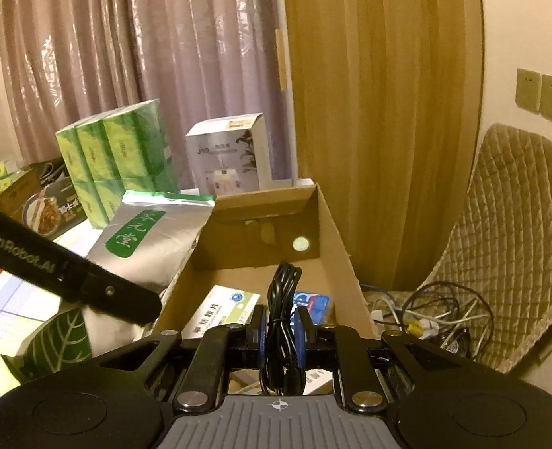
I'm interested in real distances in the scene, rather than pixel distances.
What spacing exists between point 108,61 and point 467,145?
5.444 feet

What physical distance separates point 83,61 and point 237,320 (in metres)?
1.681

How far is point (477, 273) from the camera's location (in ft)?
1.944

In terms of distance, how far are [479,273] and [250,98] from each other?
1237mm

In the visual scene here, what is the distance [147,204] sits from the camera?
0.223 m

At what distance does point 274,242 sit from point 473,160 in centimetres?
64.5

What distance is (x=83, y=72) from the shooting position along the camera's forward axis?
4.098 feet

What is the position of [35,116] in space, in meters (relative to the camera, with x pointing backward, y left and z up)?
(-1.397, 1.577, 0.740)

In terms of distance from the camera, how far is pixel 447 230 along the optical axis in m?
0.826

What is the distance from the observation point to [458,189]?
0.746m

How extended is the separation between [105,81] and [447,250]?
1.722 metres

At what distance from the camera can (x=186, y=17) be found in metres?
1.184

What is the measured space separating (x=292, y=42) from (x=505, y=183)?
554 mm

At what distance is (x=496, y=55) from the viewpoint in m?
0.492

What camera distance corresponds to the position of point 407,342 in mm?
79

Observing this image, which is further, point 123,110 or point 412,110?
point 412,110

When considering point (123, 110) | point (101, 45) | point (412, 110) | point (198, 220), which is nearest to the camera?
point (198, 220)

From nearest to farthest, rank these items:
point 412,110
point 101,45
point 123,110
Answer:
1. point 123,110
2. point 412,110
3. point 101,45

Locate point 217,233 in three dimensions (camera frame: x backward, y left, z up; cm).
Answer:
(-44.0, 8.7, -1.3)

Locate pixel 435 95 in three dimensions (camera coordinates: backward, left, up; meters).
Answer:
(-0.615, -0.390, 0.326)

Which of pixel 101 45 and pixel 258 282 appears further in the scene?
pixel 101 45

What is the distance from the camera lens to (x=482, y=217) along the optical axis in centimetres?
58.5

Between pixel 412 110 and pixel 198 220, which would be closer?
pixel 198 220
